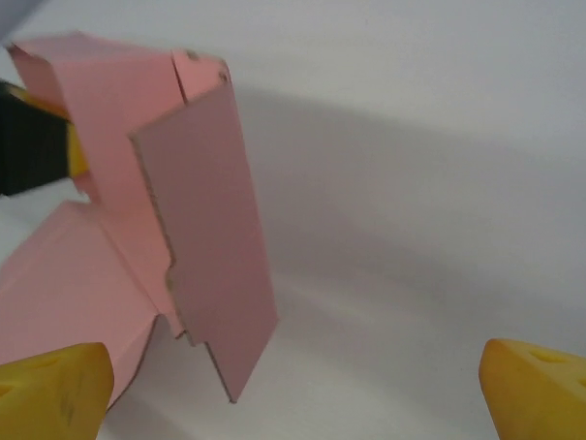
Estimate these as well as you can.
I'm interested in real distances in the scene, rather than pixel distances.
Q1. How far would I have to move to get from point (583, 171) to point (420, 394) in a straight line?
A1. about 7.3 in

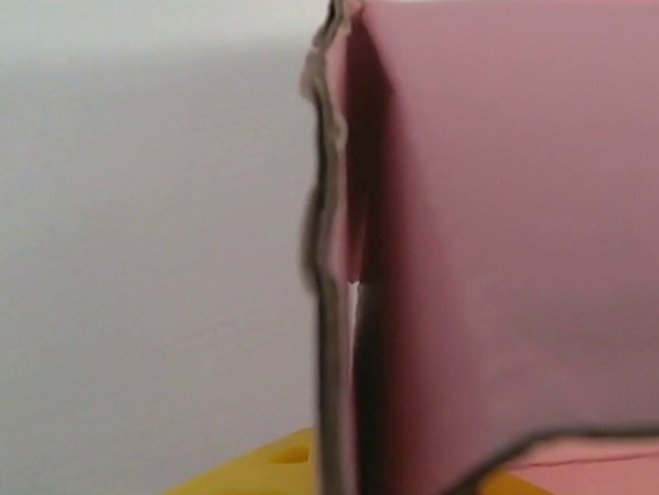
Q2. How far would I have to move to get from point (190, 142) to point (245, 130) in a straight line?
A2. about 0.8 in

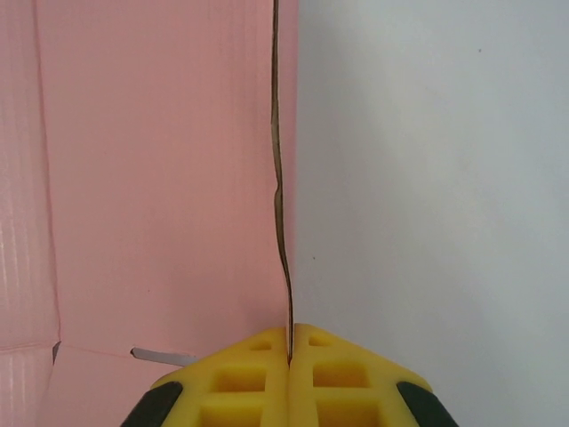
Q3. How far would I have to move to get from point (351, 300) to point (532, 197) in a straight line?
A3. about 6.7 in

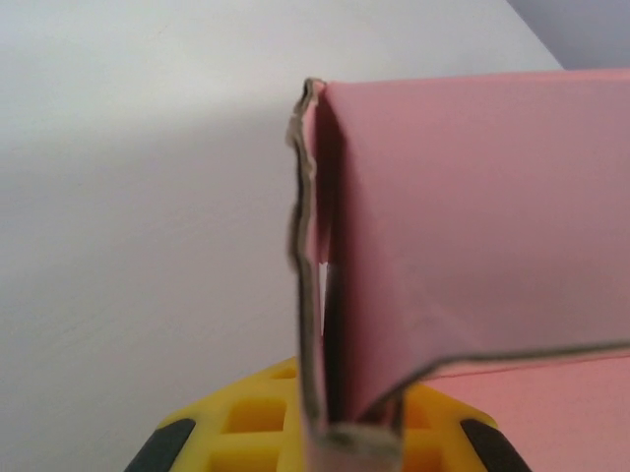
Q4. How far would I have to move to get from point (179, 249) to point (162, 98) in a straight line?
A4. about 3.1 in

